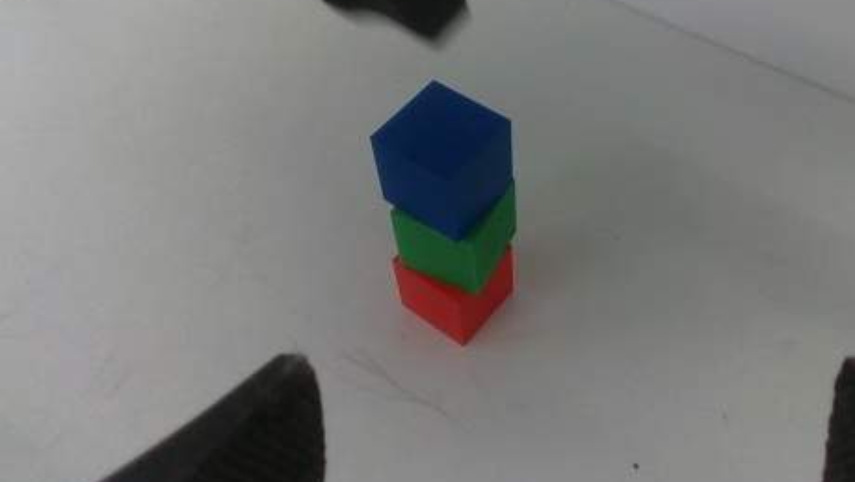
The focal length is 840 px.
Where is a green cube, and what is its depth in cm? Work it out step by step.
Position in the image: (458, 261)
Endpoints: (400, 259), (514, 234)
Span in pixels = √((514 − 400)² + (259 − 234)²) = 117 px
True span ≈ 6.6 cm
Distance = focal length × true span ÷ span in pixels = 840 × 6.6 ÷ 117 = 47.4 cm
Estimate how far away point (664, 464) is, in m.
0.462
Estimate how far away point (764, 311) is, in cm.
52.6
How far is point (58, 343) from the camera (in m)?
0.501
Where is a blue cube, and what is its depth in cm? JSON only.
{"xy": [443, 142], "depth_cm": 40.4}
